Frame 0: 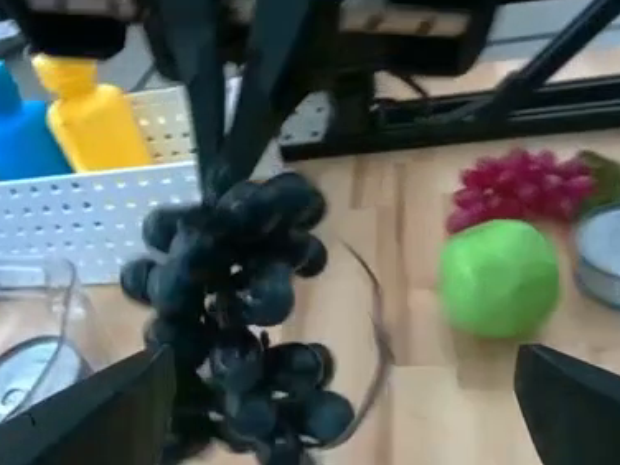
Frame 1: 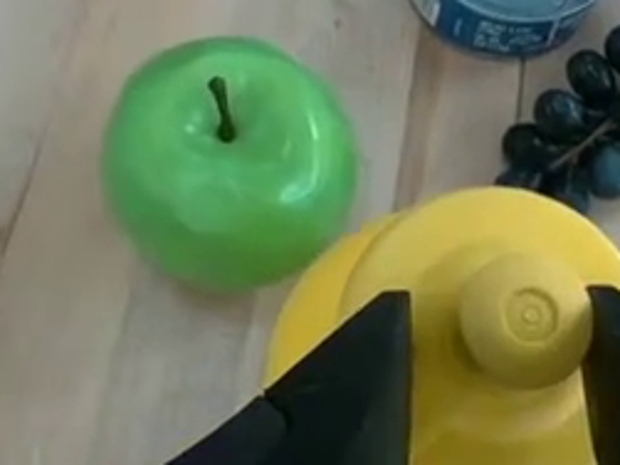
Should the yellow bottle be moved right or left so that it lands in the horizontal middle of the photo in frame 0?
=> right
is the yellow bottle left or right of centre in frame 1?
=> right
